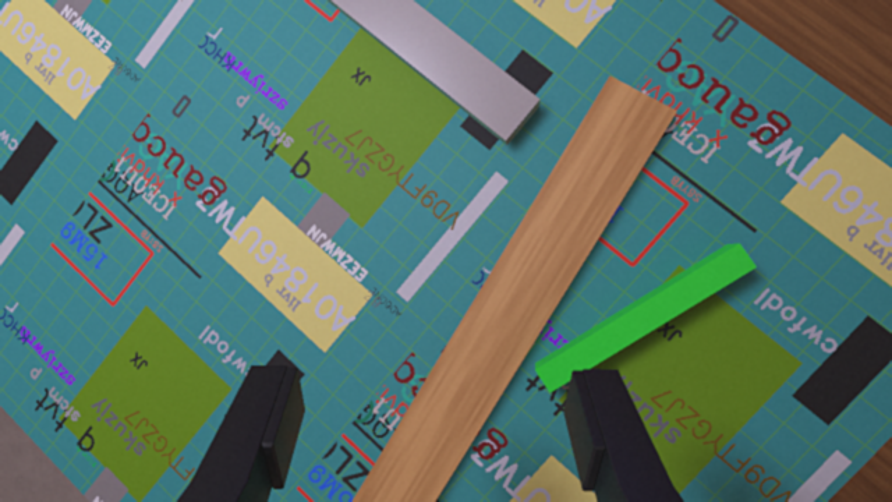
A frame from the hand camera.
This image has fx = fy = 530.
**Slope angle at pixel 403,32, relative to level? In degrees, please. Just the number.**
0

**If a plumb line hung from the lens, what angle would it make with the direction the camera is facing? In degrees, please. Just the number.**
10

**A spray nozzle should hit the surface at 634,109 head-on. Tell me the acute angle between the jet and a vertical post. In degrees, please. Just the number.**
0

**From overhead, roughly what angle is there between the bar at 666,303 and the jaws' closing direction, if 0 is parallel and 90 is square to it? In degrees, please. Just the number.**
34

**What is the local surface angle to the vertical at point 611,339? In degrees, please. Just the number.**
90

